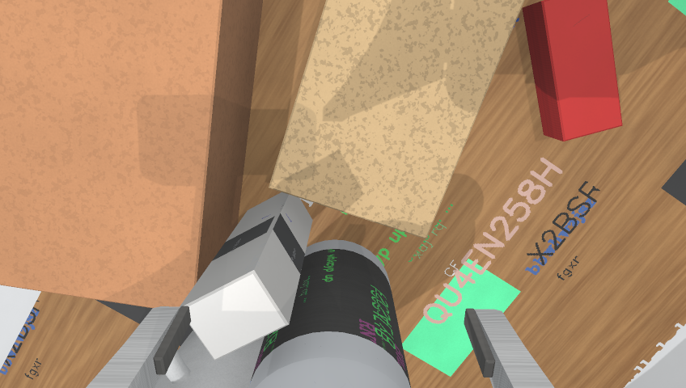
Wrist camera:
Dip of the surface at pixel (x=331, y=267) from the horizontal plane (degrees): 90
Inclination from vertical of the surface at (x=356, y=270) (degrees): 0
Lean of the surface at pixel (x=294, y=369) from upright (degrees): 32
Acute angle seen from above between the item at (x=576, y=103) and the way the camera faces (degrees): 17
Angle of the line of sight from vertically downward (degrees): 15
